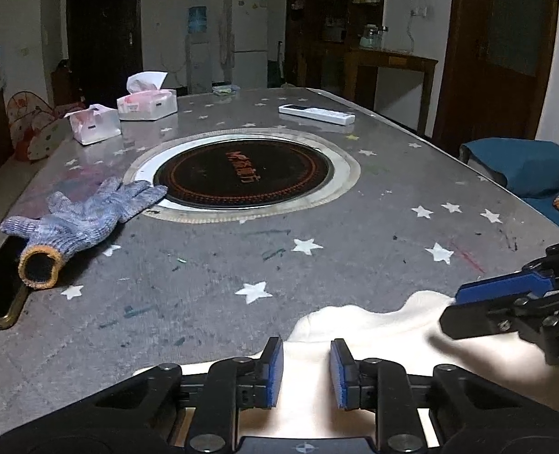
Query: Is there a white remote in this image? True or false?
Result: true
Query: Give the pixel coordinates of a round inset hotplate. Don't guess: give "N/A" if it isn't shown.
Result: [242, 173]
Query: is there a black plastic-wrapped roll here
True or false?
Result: false
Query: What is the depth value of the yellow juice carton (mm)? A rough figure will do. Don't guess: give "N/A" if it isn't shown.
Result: N/A
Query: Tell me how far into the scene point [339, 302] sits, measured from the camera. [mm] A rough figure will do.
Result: roughly 227mm
